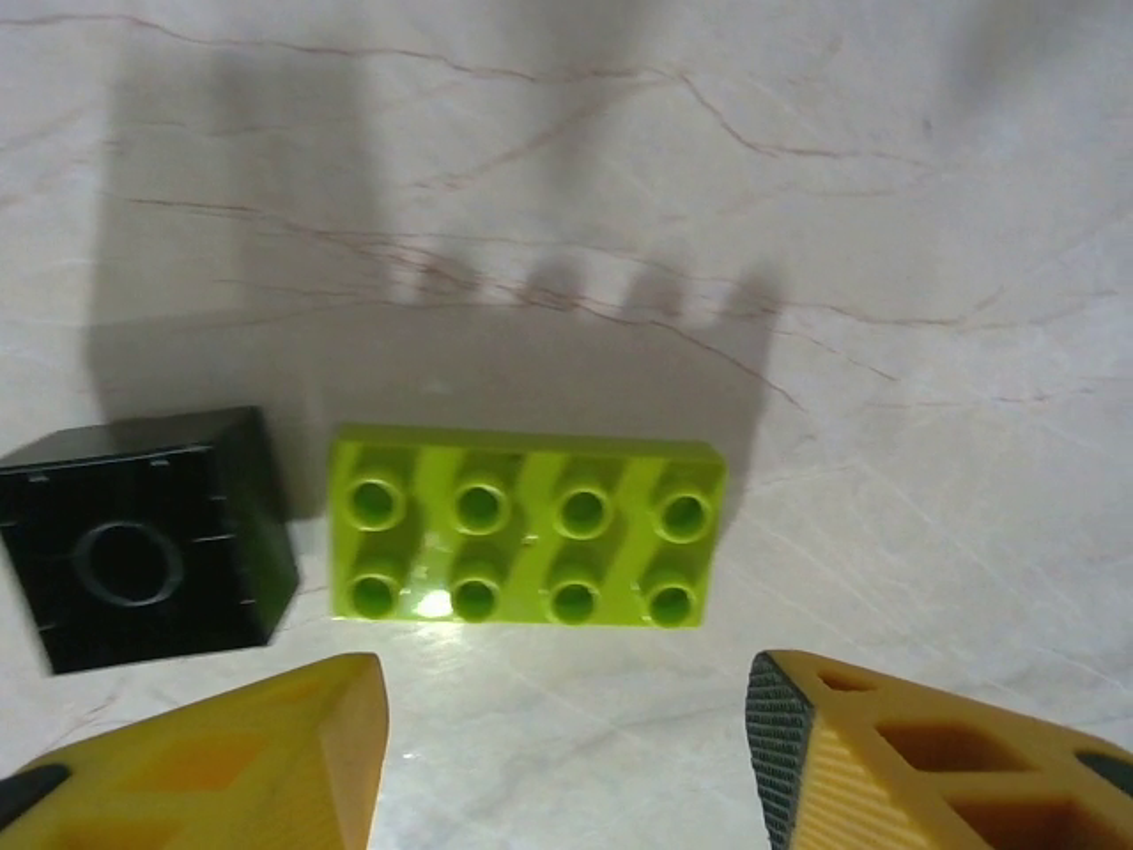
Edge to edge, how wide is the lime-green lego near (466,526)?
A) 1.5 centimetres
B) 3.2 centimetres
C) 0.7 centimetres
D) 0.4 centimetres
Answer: B
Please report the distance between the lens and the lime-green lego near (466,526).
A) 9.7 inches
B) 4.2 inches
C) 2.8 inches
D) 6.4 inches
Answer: B
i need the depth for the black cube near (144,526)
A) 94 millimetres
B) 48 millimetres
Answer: A
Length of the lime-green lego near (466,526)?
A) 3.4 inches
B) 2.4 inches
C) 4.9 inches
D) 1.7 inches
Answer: B
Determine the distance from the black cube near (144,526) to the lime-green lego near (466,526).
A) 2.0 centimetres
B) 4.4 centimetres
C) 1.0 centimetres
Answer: B
